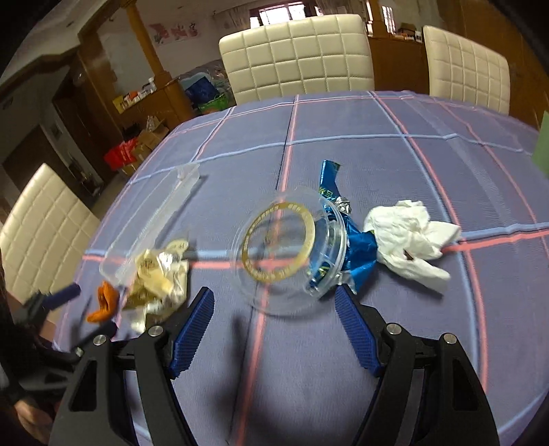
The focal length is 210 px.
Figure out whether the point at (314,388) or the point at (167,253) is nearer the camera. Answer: The point at (314,388).
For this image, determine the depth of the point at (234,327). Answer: Around 134 millimetres.
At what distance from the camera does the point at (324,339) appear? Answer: Around 116 millimetres.
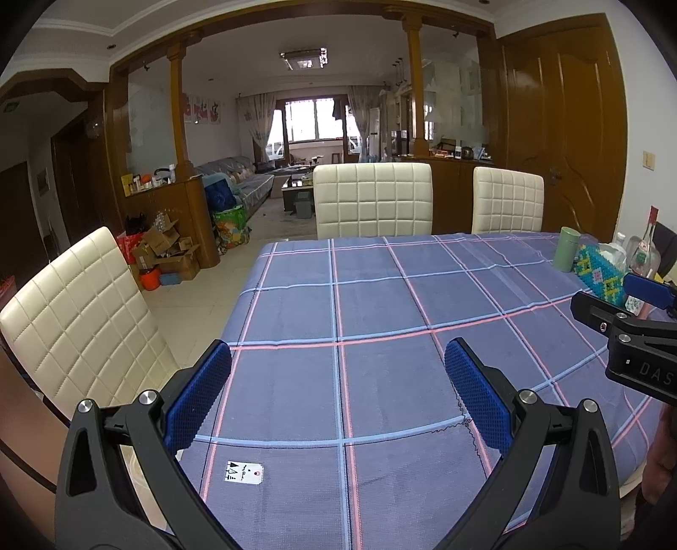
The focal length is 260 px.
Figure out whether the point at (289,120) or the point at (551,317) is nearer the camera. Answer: The point at (551,317).
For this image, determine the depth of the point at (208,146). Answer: Around 3798 millimetres.
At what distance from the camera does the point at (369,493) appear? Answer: Around 191 millimetres.
